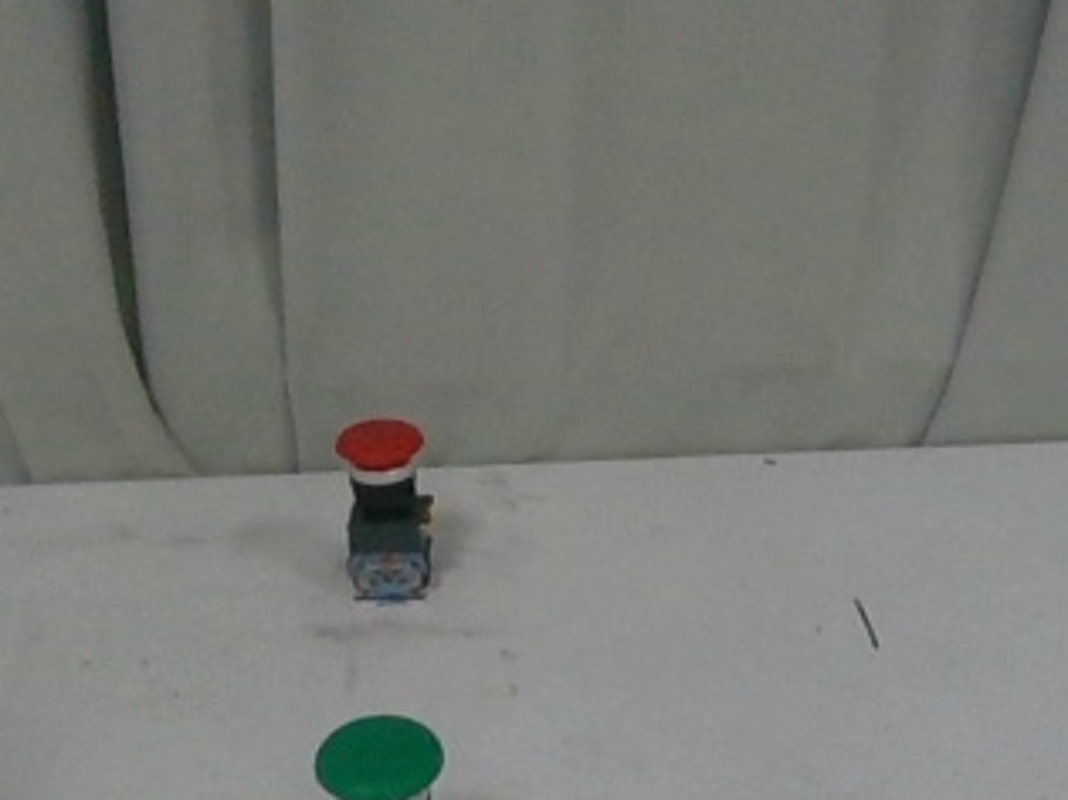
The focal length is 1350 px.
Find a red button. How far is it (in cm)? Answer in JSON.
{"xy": [388, 442], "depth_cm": 57.9}
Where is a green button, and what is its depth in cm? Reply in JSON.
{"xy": [378, 764], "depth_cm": 39.4}
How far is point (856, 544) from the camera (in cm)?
63.9
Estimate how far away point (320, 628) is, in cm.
59.0
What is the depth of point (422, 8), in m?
0.566
